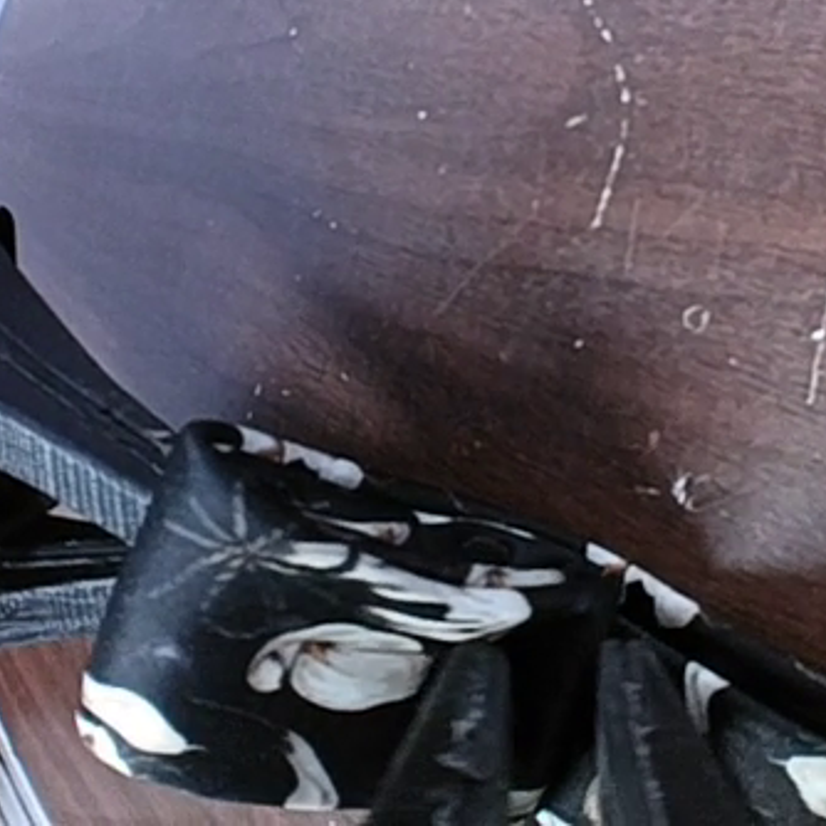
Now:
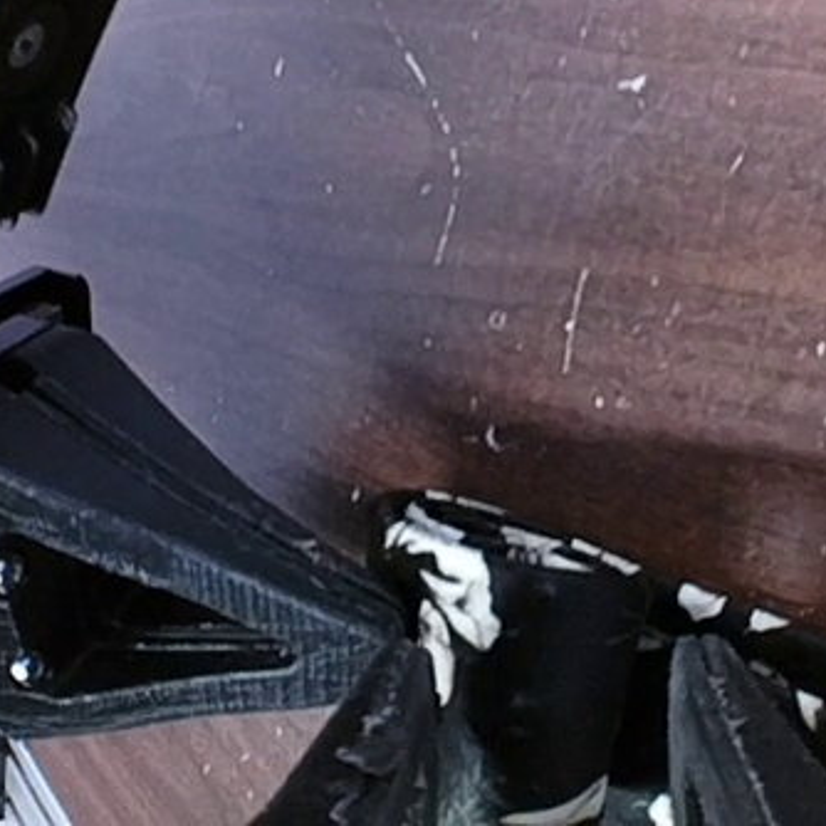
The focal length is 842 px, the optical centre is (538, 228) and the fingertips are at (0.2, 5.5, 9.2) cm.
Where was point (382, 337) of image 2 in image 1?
[504, 330]
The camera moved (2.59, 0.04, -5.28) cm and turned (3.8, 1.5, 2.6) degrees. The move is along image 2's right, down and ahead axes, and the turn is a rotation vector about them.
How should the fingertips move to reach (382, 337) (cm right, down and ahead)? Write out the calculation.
In image 1: (504, 330)
Lens distortion: small
Without the rotation = (504, 330) rotated by (-3.8, -1.5, -2.6) degrees = (487, 389)
Shift in x = 487 − 382 = 105 px
Pixels from centre = 487 − 538 = -51 px
Depth = (focal length × move right − pixels from centre × move ahead) ÷ shift = (842 × 2.59 − (-51) × (-5.28)) ÷ 105 = (2180.78 − 269.28) ÷ 105 = 1911.5 ÷ 105 = 18.2 cm
Right of the camera = (x − centre x) × depth ÷ focal length = (382 − 538) × 18.2 ÷ 842 = -3.4 cm
Down from the camera = (y − centre y) × depth ÷ focal length = (337 − 228) × 18.2 ÷ 842 = 2.4 cm
From the fingertips = (right, down, depth) − fingertips = (-3.4, 2.4, 18.2) − (0.2, 5.5, 9.2) = (-3.6, -3.1, 9.0) cm
If I closed now, would that point be between the fingertips? no
